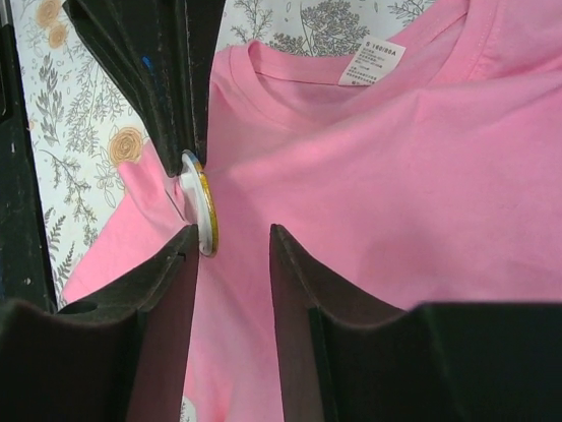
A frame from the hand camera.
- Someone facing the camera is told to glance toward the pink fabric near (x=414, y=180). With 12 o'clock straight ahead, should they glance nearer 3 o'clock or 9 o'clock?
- 9 o'clock
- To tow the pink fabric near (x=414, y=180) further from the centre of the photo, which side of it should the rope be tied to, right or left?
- right
